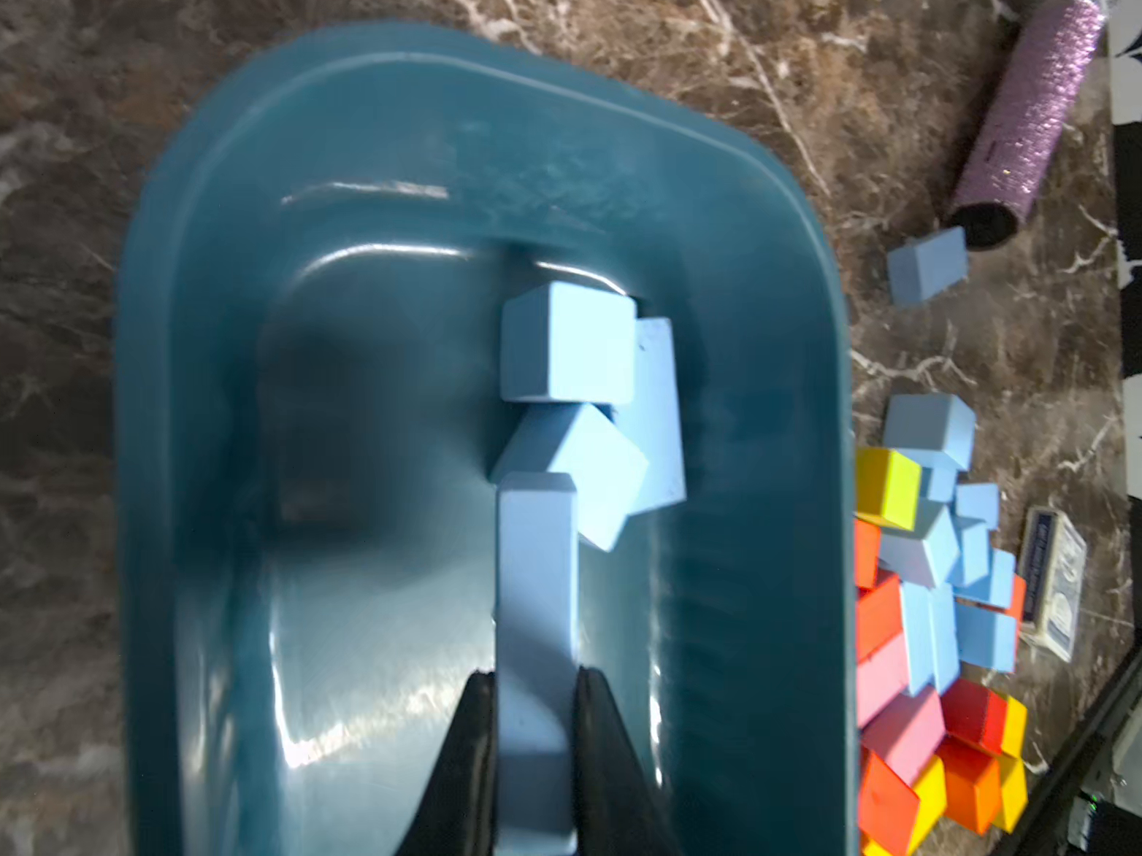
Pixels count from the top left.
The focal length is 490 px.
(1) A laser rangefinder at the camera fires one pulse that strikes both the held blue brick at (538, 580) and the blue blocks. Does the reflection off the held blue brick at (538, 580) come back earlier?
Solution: yes
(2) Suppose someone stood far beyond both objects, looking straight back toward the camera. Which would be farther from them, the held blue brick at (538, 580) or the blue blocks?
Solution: the held blue brick
